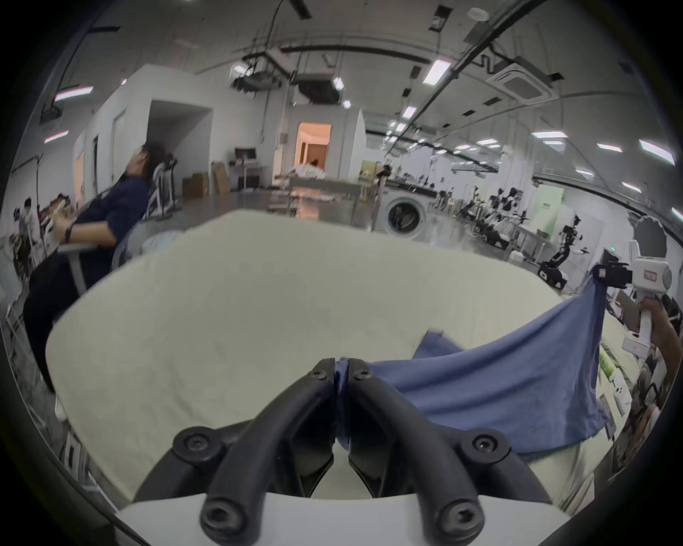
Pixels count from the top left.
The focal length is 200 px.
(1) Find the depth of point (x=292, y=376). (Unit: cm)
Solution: 28.5 centimeters
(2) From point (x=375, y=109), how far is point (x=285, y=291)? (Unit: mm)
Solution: 9046 millimeters
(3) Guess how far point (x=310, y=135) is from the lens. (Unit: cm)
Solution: 623.1 centimeters
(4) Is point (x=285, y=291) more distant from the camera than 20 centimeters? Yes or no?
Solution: Yes
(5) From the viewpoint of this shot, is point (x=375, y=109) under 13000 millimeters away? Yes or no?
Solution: Yes
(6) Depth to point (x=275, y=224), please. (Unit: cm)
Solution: 90.2 centimeters
